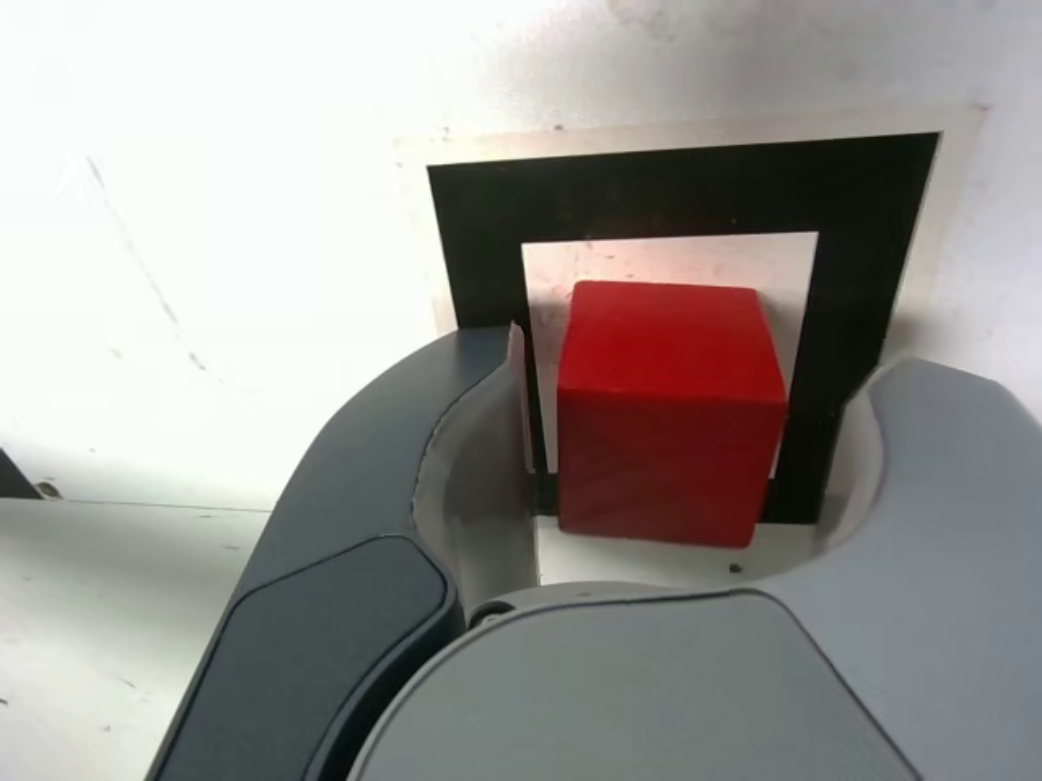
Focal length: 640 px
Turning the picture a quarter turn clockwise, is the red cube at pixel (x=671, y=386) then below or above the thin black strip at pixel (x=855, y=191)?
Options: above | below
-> above
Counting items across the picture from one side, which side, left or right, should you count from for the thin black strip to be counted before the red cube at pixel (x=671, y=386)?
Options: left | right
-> right
